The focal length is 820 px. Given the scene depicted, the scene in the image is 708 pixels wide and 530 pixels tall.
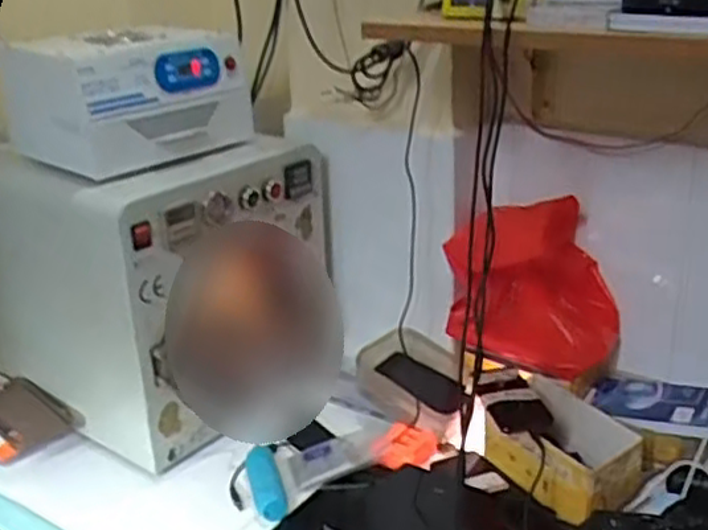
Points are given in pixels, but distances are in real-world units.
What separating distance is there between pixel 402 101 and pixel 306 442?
1.457 feet

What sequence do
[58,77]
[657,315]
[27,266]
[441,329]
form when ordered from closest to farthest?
1. [58,77]
2. [27,266]
3. [441,329]
4. [657,315]

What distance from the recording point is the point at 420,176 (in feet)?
3.165

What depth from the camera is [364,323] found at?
1.183 metres

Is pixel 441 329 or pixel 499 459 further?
pixel 441 329

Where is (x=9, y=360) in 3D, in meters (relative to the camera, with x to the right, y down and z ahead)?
(-0.441, 0.122, 1.076)

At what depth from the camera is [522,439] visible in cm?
93.0

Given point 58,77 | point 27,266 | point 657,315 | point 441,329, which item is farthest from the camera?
point 657,315

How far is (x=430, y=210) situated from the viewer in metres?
0.999

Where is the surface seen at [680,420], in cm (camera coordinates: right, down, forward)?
(38.9, 18.6, 96.1)

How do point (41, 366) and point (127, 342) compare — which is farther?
point (41, 366)

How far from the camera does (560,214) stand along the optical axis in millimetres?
900

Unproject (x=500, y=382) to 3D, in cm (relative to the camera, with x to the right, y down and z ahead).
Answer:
(17.9, 14.3, 99.1)

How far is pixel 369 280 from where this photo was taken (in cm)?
113.3

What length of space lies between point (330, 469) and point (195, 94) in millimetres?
471

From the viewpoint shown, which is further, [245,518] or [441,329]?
[441,329]

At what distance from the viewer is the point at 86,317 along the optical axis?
0.953 m

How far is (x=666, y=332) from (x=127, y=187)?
923 millimetres

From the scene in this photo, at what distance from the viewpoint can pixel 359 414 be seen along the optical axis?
1.102 m

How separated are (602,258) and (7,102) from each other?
33.04 inches

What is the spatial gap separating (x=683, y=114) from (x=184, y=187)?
50.8 centimetres

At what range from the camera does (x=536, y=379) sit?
993 millimetres

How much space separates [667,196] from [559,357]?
0.239 m
